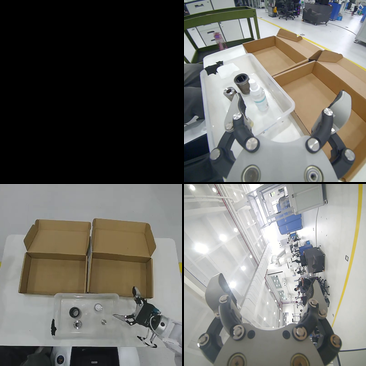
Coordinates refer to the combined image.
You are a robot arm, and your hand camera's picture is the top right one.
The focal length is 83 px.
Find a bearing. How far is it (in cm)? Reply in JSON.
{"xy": [241, 83], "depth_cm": 28.3}
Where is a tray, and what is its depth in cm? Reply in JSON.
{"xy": [282, 93], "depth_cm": 22.8}
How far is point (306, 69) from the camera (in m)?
0.368
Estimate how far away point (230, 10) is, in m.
0.745
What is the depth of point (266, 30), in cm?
251.4
